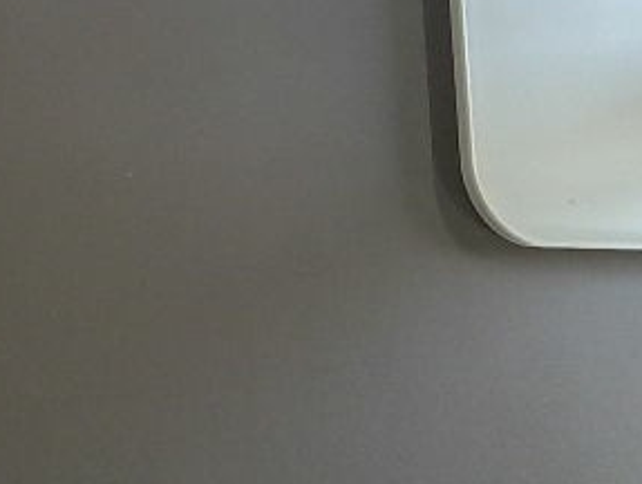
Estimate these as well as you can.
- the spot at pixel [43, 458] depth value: 0.336 meters
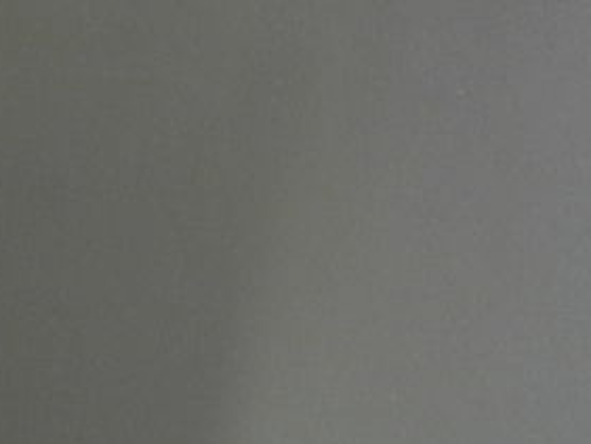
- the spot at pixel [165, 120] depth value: 0.290 meters
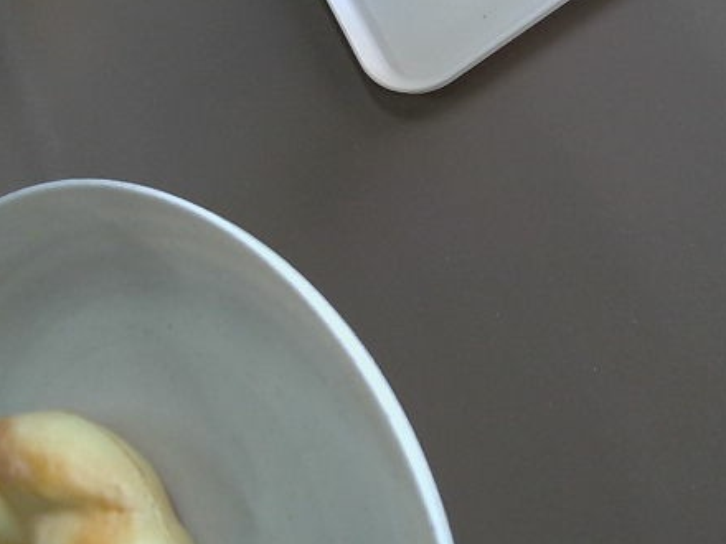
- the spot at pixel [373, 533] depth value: 0.164 meters
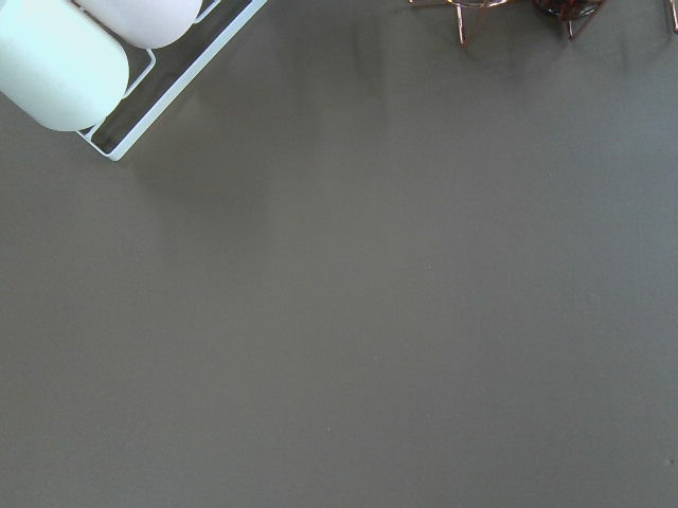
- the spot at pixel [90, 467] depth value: 0.377 meters
